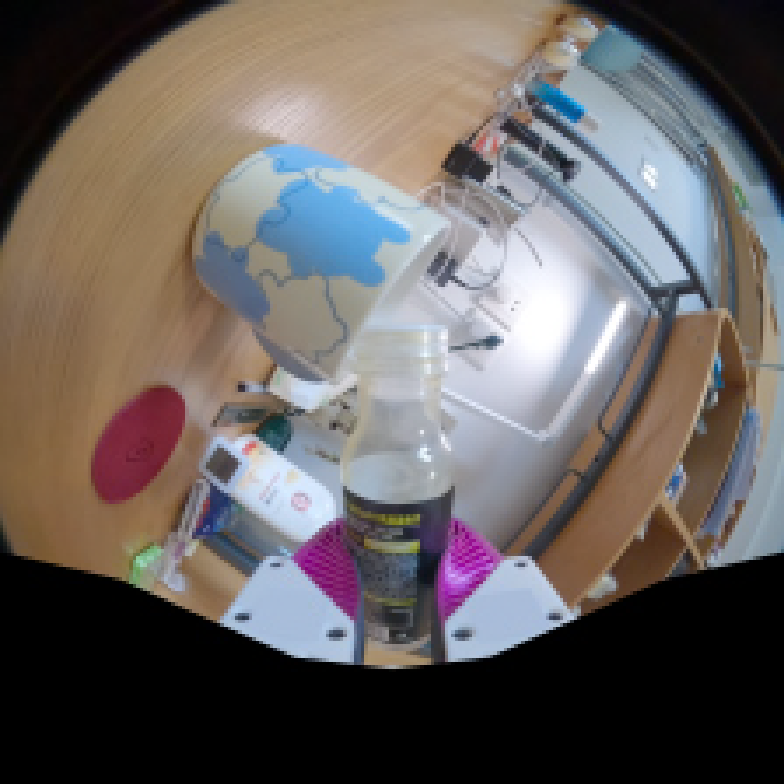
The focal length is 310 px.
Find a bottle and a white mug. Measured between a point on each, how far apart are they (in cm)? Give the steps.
Bottle: at (397, 460), depth ≈ 9.5 cm
White mug: at (313, 250), depth ≈ 8.0 cm
Gap in the image plane ≈ 6.8 cm
Depth gap = 9.5 - 8.0 = 1.5 cm
Distance = √(gap in the image plane² + depth gap²) = √(6.8² + 1.5²) = 7.0 cm
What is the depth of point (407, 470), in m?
0.094
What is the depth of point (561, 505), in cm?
46.3
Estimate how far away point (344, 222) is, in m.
0.080
